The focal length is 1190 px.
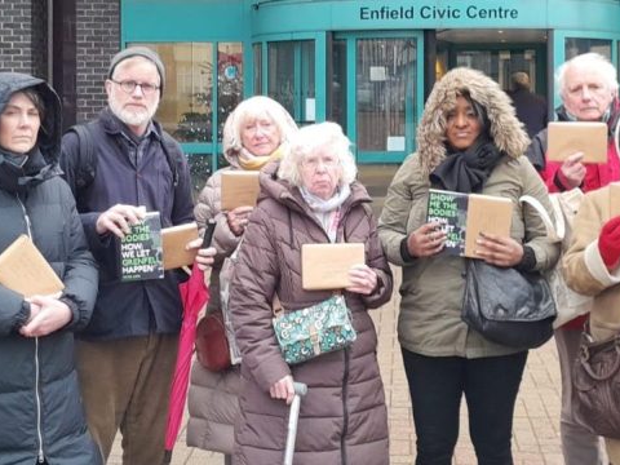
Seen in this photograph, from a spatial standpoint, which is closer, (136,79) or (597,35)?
(136,79)

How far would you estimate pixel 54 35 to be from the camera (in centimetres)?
1558

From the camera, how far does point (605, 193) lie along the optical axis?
4.29 metres

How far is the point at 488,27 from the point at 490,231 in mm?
10359

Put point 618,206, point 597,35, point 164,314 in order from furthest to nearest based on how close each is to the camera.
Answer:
1. point 597,35
2. point 164,314
3. point 618,206

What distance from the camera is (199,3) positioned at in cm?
1600

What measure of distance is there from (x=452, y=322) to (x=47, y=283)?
5.01ft

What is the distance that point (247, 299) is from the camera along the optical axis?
4.28 meters

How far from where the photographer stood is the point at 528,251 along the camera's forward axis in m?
4.50

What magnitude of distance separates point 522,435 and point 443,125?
2.53m

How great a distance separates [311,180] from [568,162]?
1.25 meters

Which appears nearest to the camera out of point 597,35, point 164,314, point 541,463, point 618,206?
point 618,206

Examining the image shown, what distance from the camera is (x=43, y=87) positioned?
411cm

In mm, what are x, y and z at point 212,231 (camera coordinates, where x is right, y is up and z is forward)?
(-398, 3, 4870)

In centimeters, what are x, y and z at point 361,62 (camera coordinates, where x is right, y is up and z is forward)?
(64, 211, 1483)

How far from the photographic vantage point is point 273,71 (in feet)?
50.6

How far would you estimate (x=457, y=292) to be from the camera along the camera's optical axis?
4.53m

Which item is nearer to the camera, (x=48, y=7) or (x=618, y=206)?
(x=618, y=206)

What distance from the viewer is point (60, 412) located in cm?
404

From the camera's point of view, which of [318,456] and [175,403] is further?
[175,403]

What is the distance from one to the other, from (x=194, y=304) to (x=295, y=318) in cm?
81

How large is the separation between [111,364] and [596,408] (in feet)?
6.27

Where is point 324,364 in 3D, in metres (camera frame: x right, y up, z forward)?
(0.05, -0.48, 4.31)
